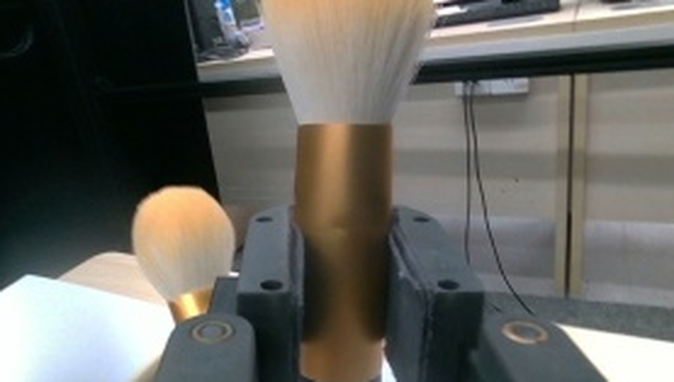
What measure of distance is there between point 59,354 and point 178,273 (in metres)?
0.272

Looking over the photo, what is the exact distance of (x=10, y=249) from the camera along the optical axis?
1.340m

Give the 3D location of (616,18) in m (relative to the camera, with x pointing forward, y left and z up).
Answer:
(1.187, -0.589, 0.365)

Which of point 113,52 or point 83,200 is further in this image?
point 83,200

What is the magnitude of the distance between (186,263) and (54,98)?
1.465 meters

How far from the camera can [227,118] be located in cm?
173.8

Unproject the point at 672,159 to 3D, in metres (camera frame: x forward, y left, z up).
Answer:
(1.270, -0.761, 0.070)

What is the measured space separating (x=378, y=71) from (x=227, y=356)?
1.76 inches

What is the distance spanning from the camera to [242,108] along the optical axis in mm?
1693

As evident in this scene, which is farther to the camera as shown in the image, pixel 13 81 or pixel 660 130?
pixel 13 81

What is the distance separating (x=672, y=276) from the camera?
1.467m

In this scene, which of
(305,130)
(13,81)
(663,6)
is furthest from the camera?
(13,81)

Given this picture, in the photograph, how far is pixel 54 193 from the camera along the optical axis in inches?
57.19

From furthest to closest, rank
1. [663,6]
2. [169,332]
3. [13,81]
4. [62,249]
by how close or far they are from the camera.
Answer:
[62,249]
[13,81]
[663,6]
[169,332]

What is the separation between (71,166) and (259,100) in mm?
596

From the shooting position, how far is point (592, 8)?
1.337m

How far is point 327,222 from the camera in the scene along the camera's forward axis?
0.263ft

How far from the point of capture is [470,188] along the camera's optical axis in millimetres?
1485

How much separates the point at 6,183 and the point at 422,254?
1.531m

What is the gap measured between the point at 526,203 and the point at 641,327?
416 millimetres

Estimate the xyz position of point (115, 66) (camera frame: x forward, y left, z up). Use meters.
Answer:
(1.391, 0.596, 0.334)

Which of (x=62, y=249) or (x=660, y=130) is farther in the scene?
(x=62, y=249)

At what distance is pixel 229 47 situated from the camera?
6.061ft
